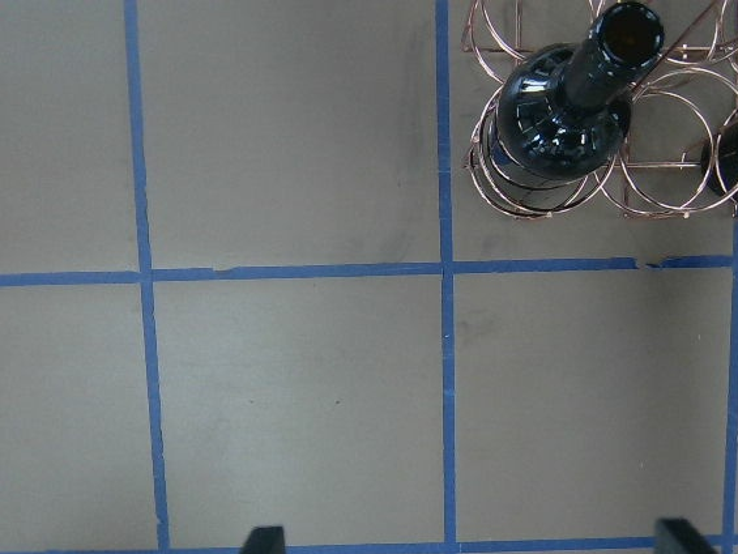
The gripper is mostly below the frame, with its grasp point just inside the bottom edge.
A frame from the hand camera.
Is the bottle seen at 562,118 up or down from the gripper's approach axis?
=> up
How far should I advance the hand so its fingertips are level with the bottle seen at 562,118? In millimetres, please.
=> 149
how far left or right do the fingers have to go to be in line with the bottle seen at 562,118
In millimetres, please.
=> right 57
